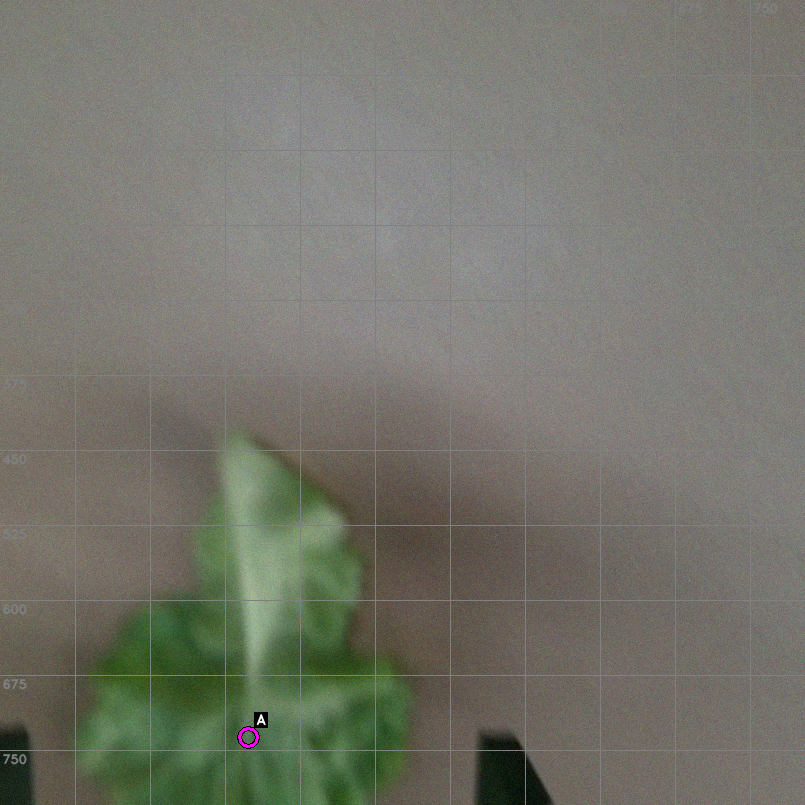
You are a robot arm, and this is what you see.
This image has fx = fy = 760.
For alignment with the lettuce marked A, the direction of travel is left.
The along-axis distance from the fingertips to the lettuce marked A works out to 98 mm.
